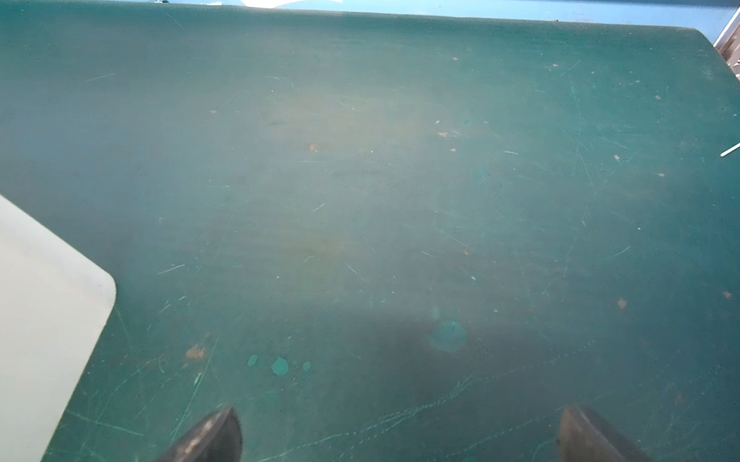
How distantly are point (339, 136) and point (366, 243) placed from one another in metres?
0.096

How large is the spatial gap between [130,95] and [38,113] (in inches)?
2.76

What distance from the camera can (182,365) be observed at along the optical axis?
0.181 metres

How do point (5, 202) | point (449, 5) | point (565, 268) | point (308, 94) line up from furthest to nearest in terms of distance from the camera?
point (449, 5), point (308, 94), point (565, 268), point (5, 202)

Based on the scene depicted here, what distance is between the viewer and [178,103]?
0.307 m

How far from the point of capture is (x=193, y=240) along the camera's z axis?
225 mm

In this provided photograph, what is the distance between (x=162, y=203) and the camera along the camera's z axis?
0.244 m

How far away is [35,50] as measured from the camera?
36.7 cm

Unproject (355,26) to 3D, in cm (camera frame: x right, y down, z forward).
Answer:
(-1.4, -19.9, 36.9)

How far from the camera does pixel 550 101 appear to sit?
0.283m

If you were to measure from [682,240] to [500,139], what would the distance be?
13.1cm

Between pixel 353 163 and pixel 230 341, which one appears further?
pixel 353 163

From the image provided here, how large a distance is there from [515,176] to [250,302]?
18.8 centimetres

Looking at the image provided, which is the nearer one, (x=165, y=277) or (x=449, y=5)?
(x=165, y=277)

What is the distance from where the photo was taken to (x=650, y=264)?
0.636 feet

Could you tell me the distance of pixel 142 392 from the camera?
0.575ft

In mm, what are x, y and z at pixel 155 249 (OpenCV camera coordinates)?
(-131, 11, 223)

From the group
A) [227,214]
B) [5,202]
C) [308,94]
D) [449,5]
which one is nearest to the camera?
[5,202]

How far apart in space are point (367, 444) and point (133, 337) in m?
0.134

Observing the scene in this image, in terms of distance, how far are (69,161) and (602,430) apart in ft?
1.147

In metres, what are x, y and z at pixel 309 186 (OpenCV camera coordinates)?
(-0.041, -0.029, 0.245)

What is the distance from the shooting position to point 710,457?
0.141 metres

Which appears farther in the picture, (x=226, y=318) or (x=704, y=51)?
(x=704, y=51)
